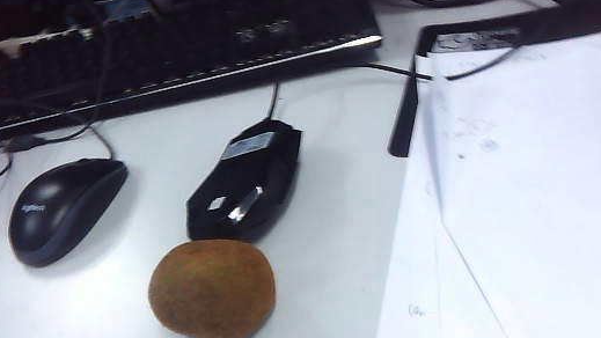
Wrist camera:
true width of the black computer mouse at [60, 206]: 6.0 cm
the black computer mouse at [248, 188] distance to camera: 33.7 cm
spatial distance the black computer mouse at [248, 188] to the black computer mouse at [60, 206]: 15.0 cm
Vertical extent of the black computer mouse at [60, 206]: 3.7 cm
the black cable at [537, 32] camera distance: 48.9 cm
